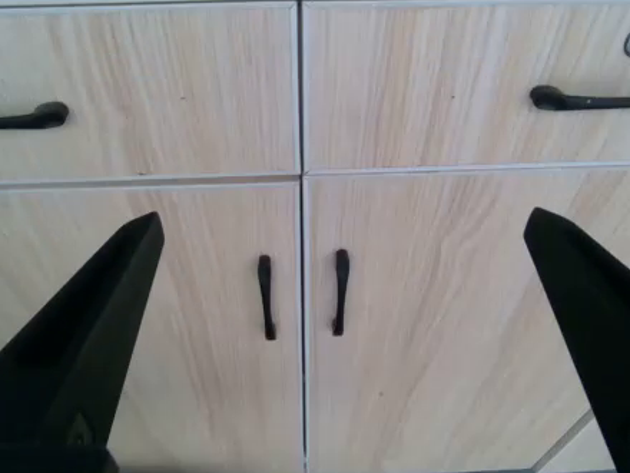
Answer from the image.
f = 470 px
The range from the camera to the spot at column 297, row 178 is 39 cm.
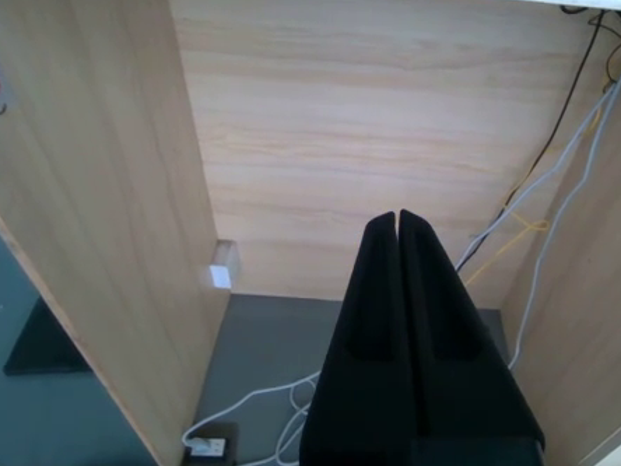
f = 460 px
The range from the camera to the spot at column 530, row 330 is 99 cm.
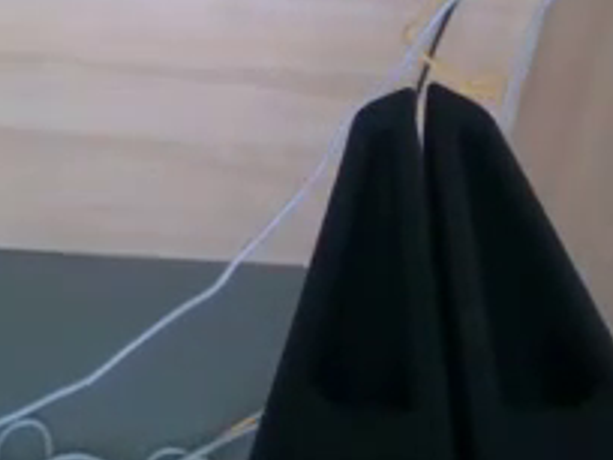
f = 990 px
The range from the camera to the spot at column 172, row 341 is 122 cm.
